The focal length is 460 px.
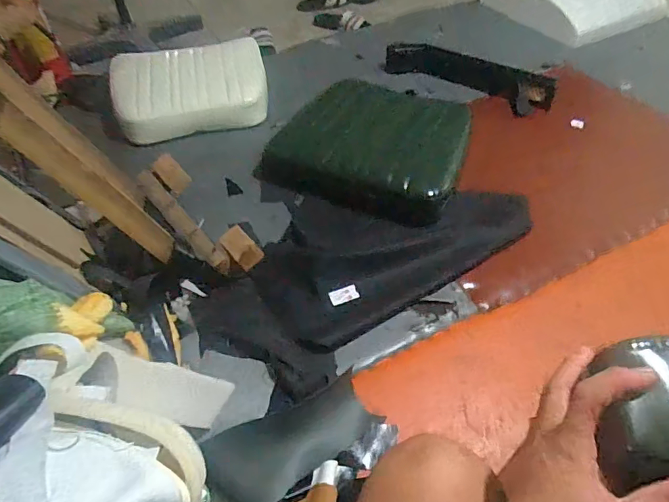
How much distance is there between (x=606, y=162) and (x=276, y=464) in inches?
46.22

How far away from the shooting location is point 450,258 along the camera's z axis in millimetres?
1057

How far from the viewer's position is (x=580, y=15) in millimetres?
1757

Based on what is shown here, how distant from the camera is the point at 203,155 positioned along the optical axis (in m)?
1.333

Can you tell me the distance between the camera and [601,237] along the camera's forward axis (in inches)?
43.52

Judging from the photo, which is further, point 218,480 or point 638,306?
point 638,306

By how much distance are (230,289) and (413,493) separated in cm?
61.1

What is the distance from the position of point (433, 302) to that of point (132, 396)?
24.10 inches

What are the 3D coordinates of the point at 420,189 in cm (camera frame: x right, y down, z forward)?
(20.1, -14.4, 108.7)

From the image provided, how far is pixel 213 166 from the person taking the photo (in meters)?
1.294

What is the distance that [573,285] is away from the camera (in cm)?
97.4

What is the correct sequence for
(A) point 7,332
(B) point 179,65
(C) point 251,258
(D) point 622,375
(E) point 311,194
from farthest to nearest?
(B) point 179,65 > (E) point 311,194 > (C) point 251,258 > (A) point 7,332 > (D) point 622,375

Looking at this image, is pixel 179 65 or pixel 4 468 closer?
pixel 4 468

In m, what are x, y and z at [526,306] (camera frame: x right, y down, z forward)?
(0.399, 0.115, 0.965)

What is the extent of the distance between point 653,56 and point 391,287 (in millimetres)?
1552

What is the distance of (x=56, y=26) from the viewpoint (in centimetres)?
214.6

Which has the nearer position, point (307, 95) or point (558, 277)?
point (558, 277)

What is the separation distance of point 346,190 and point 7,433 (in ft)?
2.805

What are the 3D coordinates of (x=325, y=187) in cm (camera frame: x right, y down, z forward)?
(-2.4, -16.3, 118.3)

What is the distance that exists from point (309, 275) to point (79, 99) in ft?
4.786

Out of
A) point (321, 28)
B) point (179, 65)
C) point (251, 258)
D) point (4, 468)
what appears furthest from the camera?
point (321, 28)

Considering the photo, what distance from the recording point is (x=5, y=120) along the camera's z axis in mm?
631

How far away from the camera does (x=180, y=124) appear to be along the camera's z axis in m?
1.373
